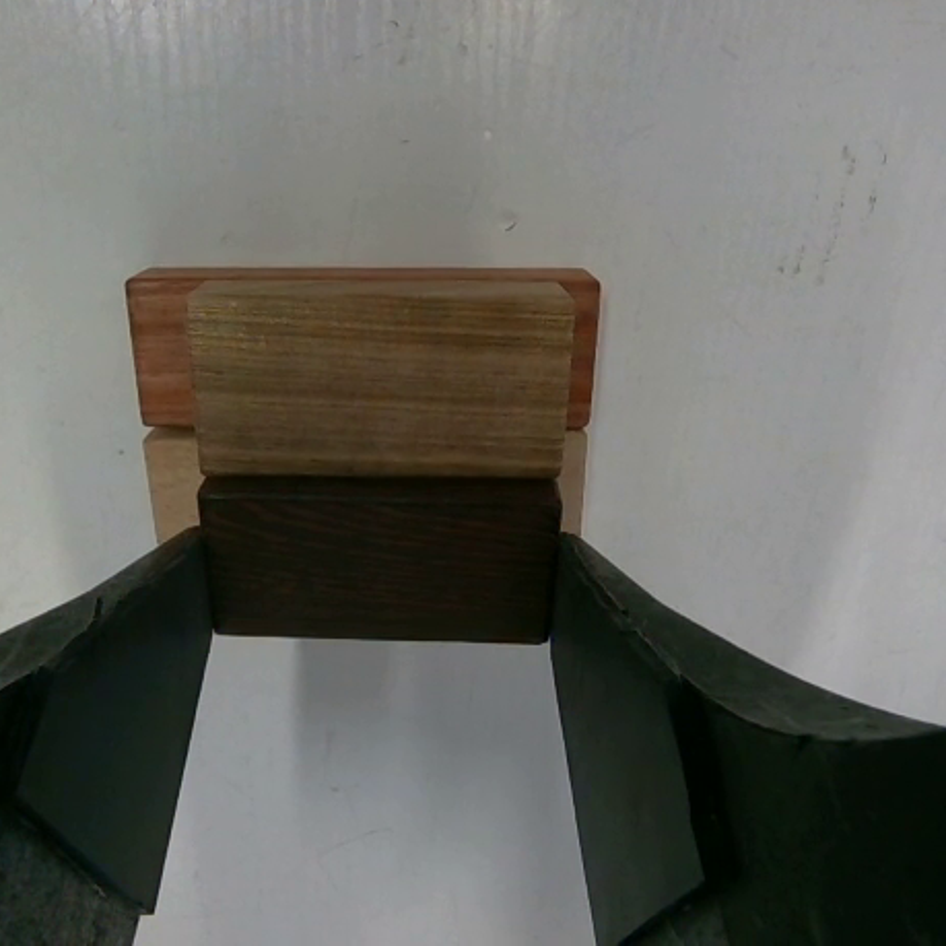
* **the dark brown wood block at pixel (363, 559) camera depth:** 13.7 cm
* **the light tan wood block at pixel (318, 378) grasp width:** 3.1 cm
* **the dark brown wood block at pixel (363, 559) estimated length:** 5.8 cm
* **physical length of the light tan wood block at pixel (318, 378):** 5.9 cm
* **camera depth of the light tan wood block at pixel (318, 378):** 12.7 cm
